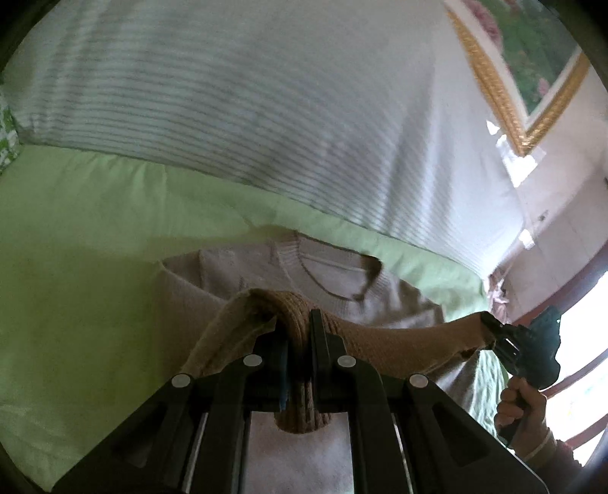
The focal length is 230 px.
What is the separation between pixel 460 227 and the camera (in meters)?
0.46

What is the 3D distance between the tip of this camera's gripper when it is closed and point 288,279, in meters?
0.15

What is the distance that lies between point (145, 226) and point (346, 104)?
269mm

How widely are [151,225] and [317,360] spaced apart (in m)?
0.23

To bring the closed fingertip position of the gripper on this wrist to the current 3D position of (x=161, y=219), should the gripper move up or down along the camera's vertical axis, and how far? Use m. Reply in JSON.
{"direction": "up", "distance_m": 0.076}

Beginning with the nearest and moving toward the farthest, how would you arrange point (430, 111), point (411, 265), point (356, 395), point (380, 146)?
point (356, 395) < point (430, 111) < point (380, 146) < point (411, 265)

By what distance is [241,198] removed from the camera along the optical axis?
0.28 metres

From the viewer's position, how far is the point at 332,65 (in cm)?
19.0

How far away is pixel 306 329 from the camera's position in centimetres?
10.3

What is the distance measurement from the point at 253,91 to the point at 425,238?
0.44 m

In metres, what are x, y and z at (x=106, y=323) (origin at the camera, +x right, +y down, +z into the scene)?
(-0.176, 0.061, 0.148)

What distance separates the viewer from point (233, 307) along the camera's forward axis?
11.9 centimetres

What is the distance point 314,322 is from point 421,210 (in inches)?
14.52

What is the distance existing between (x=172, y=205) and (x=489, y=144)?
0.49 m

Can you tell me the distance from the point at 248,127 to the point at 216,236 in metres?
0.13

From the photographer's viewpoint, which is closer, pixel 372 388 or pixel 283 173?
pixel 372 388

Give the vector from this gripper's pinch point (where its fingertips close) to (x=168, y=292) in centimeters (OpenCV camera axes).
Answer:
(-11.9, -0.2, 5.2)

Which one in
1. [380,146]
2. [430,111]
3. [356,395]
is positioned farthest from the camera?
[380,146]

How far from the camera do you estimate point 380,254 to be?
402 mm

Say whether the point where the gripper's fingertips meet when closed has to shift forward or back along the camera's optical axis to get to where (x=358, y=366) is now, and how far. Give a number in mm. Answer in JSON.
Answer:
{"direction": "back", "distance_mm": 57}

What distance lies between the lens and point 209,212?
10.14 inches

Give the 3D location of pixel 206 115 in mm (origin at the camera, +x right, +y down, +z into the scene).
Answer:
(-107, -157, 212)

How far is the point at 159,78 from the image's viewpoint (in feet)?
0.51

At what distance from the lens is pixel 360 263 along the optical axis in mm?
350

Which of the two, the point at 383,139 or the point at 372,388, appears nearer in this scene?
the point at 372,388

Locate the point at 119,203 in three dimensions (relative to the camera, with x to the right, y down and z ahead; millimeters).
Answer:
(-203, -59, 196)
